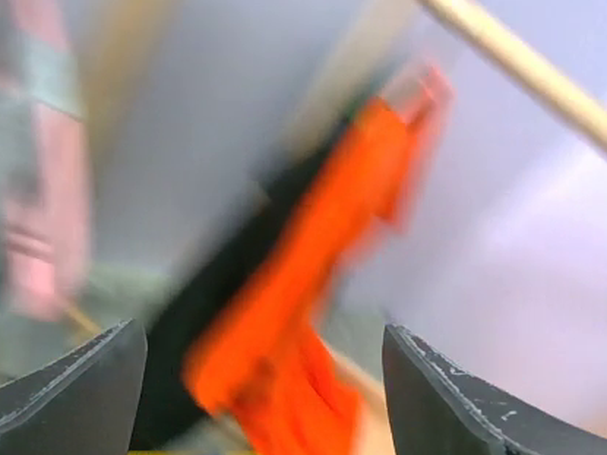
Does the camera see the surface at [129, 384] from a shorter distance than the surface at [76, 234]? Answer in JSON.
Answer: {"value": true}
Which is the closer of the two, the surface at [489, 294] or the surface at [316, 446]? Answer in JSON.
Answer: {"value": "surface at [316, 446]"}
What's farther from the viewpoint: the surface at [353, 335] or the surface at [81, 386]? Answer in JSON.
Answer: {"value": "surface at [353, 335]"}
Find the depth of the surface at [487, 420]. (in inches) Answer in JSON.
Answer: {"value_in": 3.3}
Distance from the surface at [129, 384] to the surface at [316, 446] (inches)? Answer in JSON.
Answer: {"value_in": 28.5}
